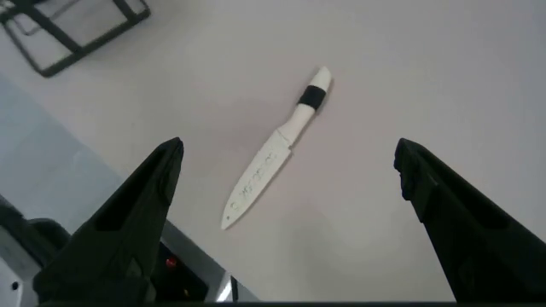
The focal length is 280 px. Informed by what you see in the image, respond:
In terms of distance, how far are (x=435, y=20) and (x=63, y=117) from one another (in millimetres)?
437

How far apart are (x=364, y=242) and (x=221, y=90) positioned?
21.3cm

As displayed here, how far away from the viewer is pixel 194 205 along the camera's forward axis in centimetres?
27.5

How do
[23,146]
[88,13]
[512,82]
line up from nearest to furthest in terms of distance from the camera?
[512,82] < [88,13] < [23,146]

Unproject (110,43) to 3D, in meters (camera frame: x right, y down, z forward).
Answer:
(-0.194, -0.134, 0.333)

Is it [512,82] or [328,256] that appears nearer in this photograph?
[328,256]

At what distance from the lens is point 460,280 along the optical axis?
81 millimetres

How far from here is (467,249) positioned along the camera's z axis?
0.077 meters

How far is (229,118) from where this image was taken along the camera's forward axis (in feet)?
0.976

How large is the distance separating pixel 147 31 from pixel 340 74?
236 millimetres

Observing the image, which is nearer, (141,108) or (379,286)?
(379,286)

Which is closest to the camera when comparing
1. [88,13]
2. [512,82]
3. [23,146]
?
[512,82]

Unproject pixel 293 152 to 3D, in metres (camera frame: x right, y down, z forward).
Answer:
(0.022, -0.002, 0.284)

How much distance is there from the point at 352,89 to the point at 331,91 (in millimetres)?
23

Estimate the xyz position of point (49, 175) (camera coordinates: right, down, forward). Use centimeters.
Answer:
(-84.3, 7.9, 105.0)

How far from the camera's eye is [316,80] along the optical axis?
29.5 cm

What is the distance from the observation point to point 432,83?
29.9 centimetres

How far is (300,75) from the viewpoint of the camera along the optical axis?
0.307m

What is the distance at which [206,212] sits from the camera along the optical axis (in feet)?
0.894

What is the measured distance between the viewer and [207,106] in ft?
0.992

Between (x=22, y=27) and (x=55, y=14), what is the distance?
0.043 metres

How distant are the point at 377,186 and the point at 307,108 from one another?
0.339 feet

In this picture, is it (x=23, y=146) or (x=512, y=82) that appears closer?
(x=512, y=82)
